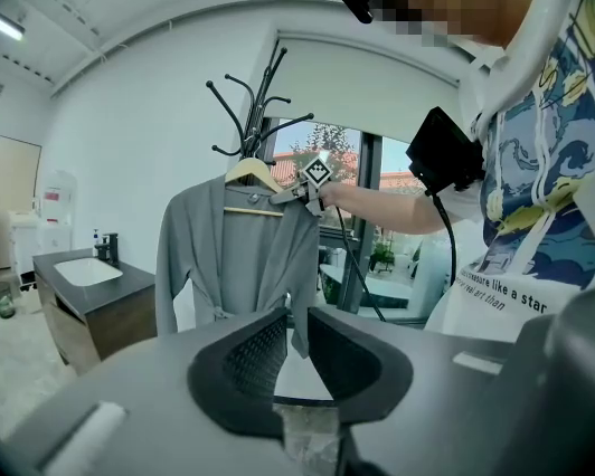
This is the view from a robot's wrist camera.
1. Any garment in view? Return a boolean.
true
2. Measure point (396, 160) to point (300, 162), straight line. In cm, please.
64.2
